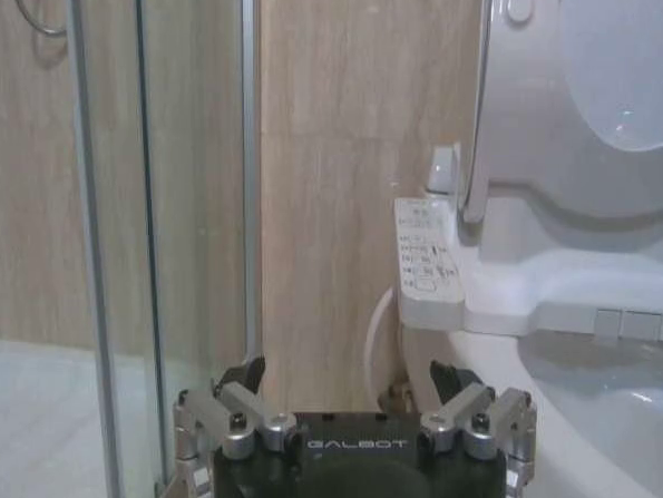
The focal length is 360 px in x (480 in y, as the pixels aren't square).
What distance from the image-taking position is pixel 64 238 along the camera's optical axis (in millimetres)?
887

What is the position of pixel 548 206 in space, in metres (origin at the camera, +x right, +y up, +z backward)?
(0.284, 0.042, -0.469)

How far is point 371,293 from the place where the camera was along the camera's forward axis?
798 millimetres

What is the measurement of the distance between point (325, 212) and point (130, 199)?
15.94 inches

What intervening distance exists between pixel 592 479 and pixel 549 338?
0.237 meters

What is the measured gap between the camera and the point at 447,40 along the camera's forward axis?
0.721 metres

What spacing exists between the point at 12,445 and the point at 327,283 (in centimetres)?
70.8

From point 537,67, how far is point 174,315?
1.894 feet

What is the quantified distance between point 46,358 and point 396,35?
1.024m

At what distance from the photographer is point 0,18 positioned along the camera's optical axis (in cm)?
83.3

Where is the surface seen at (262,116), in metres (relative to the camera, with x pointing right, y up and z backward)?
(-0.145, 0.208, -0.763)

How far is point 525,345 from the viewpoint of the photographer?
463 millimetres

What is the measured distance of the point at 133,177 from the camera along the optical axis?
449 millimetres

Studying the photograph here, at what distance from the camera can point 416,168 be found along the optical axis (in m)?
0.756

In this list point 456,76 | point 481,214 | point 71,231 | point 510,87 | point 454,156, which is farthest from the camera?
point 71,231

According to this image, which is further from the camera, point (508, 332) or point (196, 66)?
point (196, 66)

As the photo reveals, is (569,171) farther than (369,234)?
No

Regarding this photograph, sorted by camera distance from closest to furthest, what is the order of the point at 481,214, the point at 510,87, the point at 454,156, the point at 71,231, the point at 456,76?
the point at 510,87 → the point at 481,214 → the point at 454,156 → the point at 456,76 → the point at 71,231

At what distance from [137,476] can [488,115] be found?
58.4 centimetres

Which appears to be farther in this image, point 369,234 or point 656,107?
point 369,234

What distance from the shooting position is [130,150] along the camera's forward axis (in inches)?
17.26

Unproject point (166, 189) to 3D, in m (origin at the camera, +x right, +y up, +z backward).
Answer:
(-0.246, 0.066, -0.542)

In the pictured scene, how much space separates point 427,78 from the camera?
0.731m
